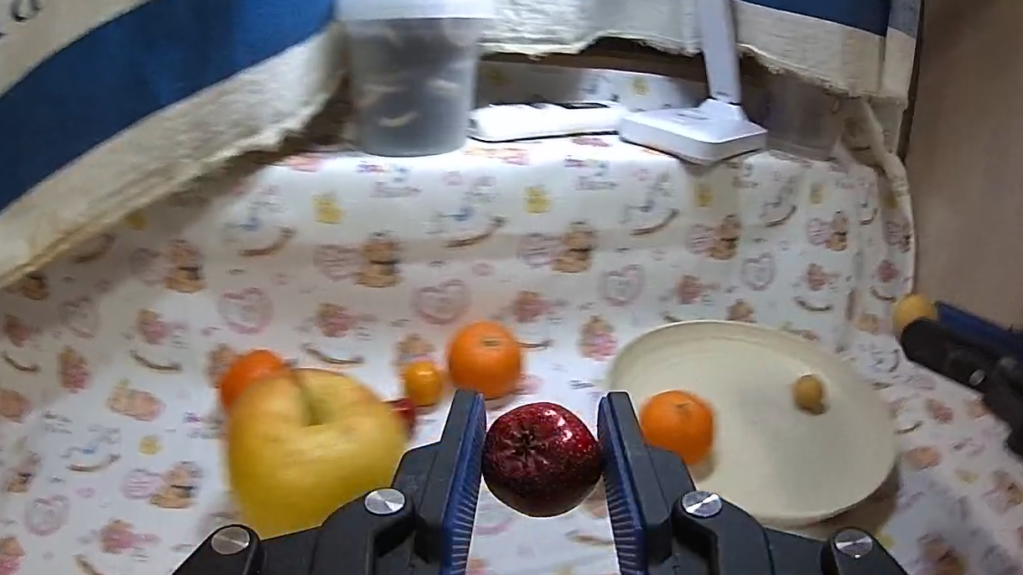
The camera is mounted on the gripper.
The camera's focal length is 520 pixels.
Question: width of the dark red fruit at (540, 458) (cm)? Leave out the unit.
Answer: 2.7

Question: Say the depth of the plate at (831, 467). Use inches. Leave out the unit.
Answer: 10.3

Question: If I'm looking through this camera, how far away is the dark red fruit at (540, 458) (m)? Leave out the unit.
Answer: 0.104

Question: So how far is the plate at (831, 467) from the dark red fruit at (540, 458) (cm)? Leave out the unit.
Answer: 25.2

